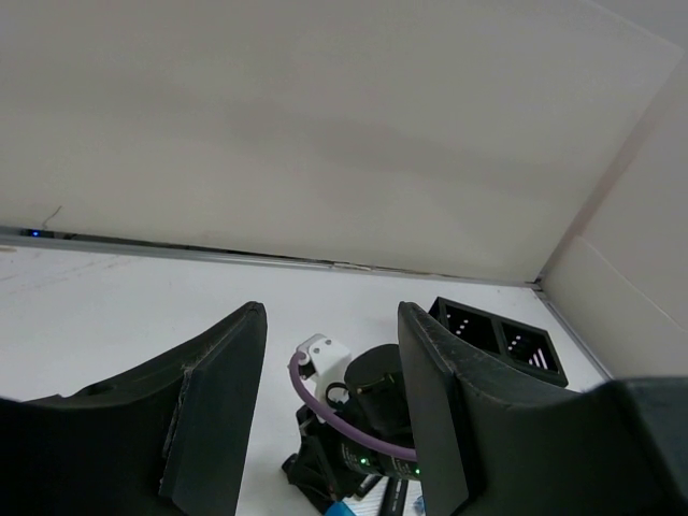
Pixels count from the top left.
From the viewpoint of this photo, pixel (419, 102) is 0.699 metres away.
The distance from the camera to pixel (15, 396) comes out to 0.464 metres.
The estimated depth of pixel (289, 104) from the camera is 0.646 metres.
Judging by eye, pixel (346, 492) is 0.410 metres from the camera.
The distance between the lens and pixel (622, 106) is 0.814 metres.
The distance separating pixel (346, 492) and pixel (419, 102) is roughly 0.585 metres.
Of pixel (160, 87) and pixel (368, 384), the shallower in depth is pixel (368, 384).
From pixel (622, 106) to pixel (160, 87) it is 0.835 metres.
